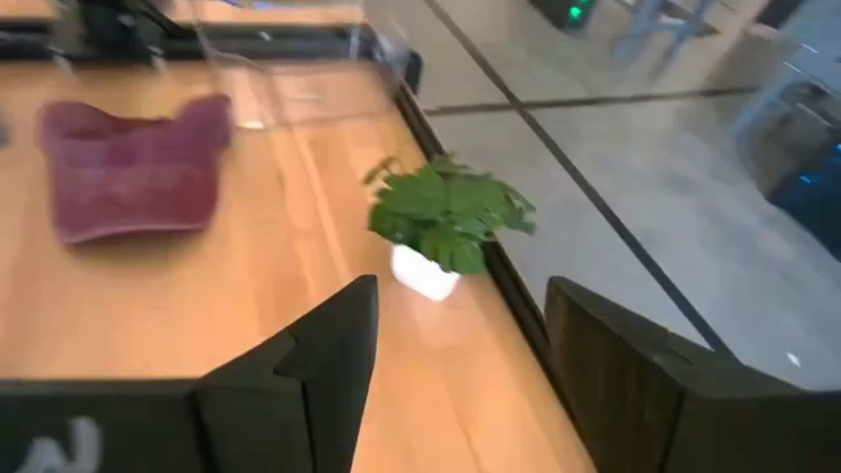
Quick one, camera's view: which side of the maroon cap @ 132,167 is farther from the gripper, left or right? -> Left.
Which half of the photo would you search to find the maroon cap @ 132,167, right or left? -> Left.
